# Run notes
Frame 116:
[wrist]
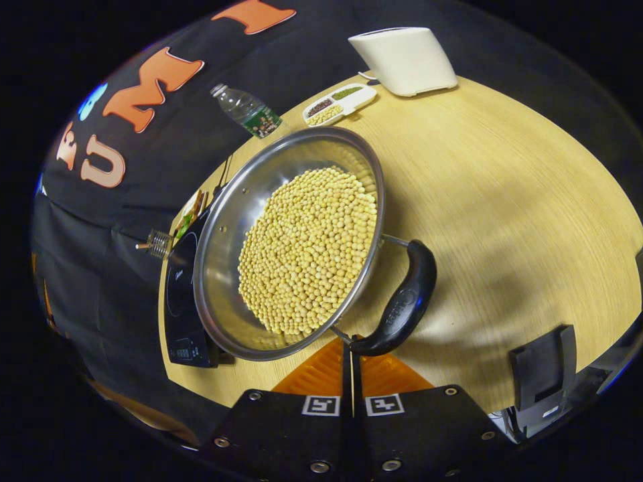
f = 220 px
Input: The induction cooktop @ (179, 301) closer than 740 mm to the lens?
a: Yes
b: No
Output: a: Yes
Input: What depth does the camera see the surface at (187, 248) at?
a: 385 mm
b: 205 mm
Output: a: 385 mm
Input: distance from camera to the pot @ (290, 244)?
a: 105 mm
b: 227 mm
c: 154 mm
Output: b: 227 mm
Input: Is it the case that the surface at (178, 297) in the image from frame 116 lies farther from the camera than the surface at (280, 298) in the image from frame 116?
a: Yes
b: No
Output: a: Yes
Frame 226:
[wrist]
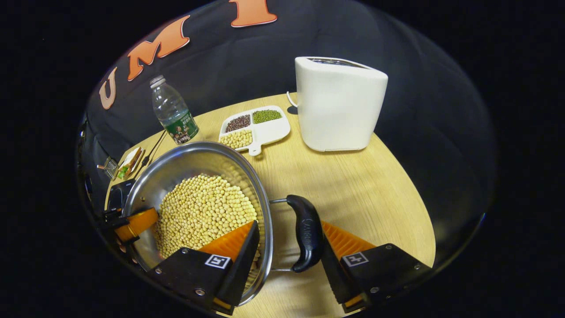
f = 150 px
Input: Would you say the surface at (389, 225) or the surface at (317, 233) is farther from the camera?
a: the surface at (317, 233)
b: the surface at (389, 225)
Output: b: the surface at (389, 225)
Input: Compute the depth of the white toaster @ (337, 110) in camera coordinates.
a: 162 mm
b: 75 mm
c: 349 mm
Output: a: 162 mm
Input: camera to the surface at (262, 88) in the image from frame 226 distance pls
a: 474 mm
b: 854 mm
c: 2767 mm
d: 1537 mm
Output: a: 474 mm
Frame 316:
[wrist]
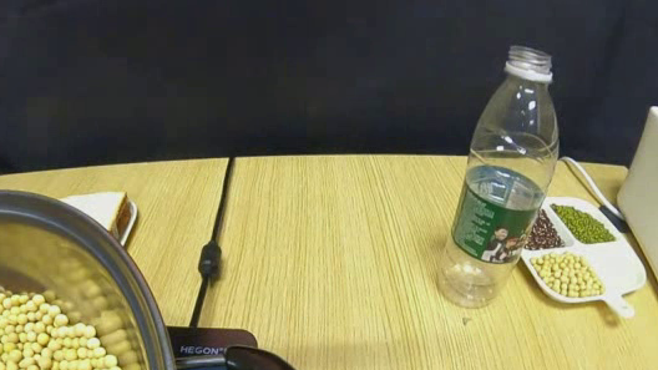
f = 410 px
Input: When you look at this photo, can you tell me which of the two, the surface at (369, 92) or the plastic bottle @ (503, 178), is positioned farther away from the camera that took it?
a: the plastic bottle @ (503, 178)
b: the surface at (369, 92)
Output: b: the surface at (369, 92)
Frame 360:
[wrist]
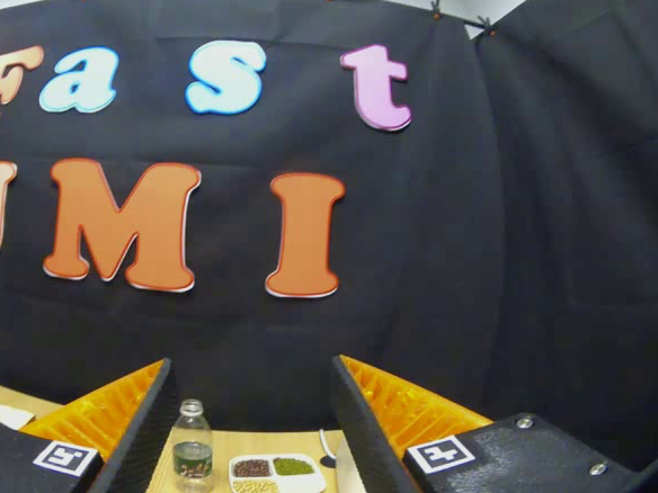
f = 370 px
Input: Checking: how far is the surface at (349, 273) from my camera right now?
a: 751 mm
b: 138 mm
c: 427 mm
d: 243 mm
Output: a: 751 mm
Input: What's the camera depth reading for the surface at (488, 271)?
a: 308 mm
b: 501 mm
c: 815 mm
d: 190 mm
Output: c: 815 mm
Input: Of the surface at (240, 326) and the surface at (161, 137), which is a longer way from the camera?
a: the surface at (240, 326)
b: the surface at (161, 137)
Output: a: the surface at (240, 326)
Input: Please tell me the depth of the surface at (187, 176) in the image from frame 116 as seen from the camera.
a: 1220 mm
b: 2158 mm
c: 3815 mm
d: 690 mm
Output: d: 690 mm
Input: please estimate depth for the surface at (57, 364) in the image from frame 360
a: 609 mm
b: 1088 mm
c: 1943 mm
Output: a: 609 mm
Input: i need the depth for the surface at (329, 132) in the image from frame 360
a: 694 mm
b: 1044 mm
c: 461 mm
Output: a: 694 mm
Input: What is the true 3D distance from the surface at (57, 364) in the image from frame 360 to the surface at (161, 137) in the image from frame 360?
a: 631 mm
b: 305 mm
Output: a: 631 mm
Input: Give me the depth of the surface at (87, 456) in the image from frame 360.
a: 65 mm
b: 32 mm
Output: a: 65 mm
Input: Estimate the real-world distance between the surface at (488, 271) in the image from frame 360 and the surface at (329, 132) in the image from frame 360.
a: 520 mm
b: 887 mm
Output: a: 520 mm
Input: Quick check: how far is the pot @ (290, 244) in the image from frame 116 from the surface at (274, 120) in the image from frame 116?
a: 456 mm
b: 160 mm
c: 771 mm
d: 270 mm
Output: d: 270 mm
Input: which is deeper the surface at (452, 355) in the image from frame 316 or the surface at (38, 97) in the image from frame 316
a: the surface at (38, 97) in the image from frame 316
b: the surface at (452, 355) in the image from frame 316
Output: a: the surface at (38, 97) in the image from frame 316
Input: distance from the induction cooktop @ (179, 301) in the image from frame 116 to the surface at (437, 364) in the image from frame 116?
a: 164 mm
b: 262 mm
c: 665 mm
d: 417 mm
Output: d: 417 mm
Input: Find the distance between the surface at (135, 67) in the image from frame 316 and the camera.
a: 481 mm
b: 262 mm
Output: a: 481 mm
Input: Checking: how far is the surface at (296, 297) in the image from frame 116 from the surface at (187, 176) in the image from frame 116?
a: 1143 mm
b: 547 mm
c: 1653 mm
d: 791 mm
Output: d: 791 mm
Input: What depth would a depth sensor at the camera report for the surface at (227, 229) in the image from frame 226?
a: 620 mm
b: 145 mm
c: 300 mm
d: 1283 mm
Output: b: 145 mm
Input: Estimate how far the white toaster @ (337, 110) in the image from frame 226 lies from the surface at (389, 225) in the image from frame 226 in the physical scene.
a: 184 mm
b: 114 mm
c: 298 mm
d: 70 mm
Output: a: 184 mm
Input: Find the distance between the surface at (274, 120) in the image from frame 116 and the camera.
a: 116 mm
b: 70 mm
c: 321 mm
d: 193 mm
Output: c: 321 mm
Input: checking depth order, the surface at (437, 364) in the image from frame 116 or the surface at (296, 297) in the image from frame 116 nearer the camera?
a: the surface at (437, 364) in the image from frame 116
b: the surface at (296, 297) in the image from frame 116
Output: a: the surface at (437, 364) in the image from frame 116
